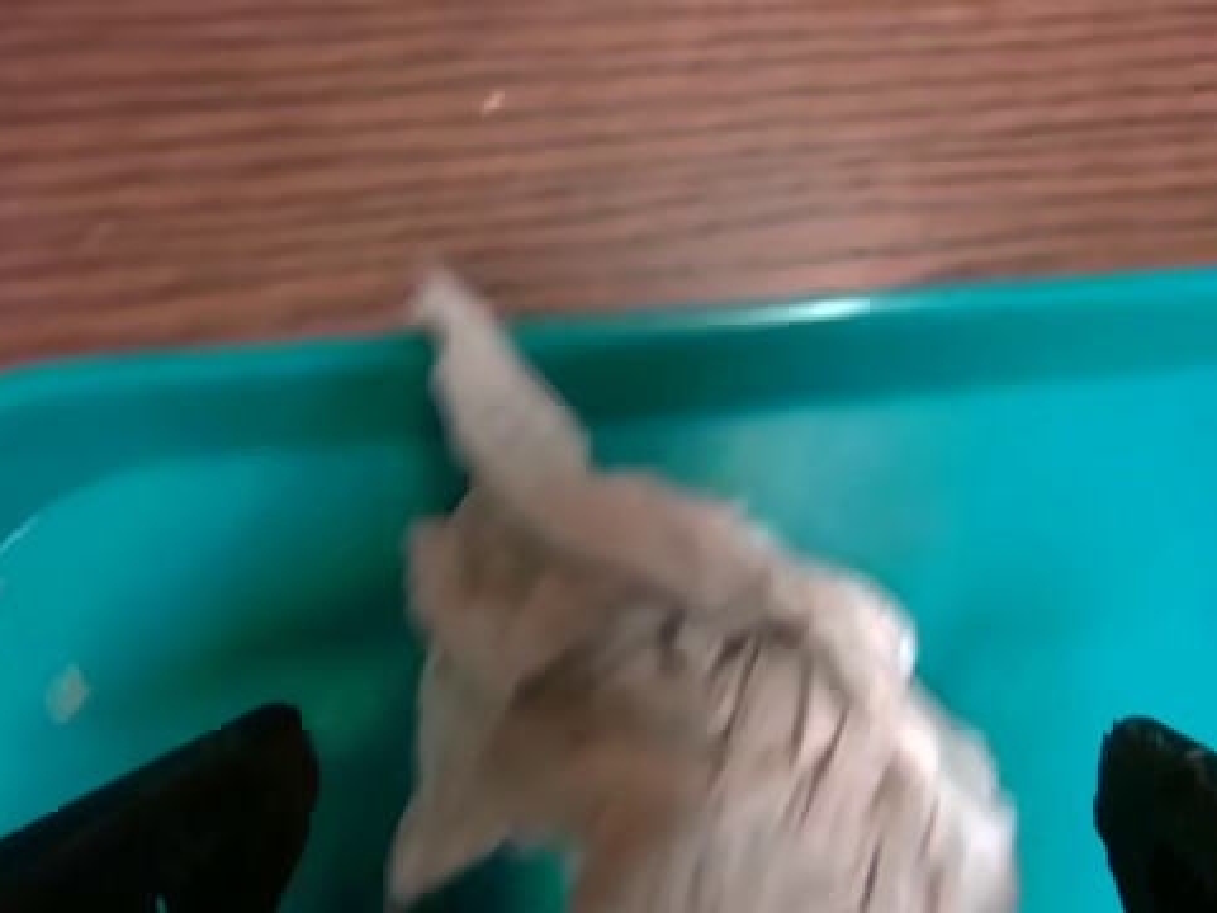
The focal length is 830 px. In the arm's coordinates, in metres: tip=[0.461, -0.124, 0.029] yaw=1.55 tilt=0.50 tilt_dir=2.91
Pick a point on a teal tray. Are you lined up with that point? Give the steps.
Teal tray: at (1159, 472)
Going straight down, the gripper lands at: (701, 750)
Gap right in the image ≈ 0.080 m
Gap up in the image ≈ 0.034 m
Image right, in the arm's axes = (cos(yaw), sin(yaw)) = (cos(1.55), sin(1.55)) = (0.021, 1.000)
Image up, in the arm's axes = (-sin(yaw), cos(yaw)) = (-1.000, 0.021)
Move = gap right × image right + gap up × image up = 0.080 × (0.021, 1.000) + 0.034 × (-1.000, 0.021) = (-0.032, 0.081) m
Target = tip + move = (0.461, -0.124) + (-0.032, 0.081) = (0.429, -0.043) m
Distance to move = √((-0.032)² + 0.081²) = 0.087 m
Lined up (within 0.02 m)? 0.087 ≥ 0.02, so no
